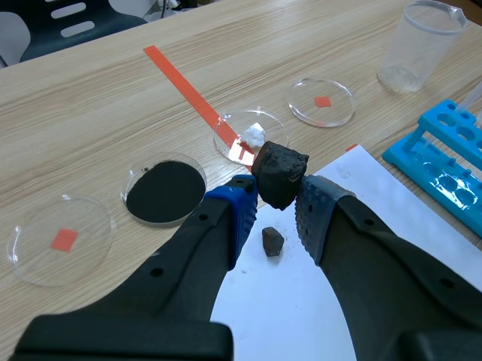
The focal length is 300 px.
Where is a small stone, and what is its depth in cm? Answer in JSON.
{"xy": [273, 241], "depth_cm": 26.7}
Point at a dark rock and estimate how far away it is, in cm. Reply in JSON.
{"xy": [279, 169], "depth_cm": 13.4}
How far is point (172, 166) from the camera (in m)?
0.32
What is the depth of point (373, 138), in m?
0.37
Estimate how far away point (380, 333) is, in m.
0.09
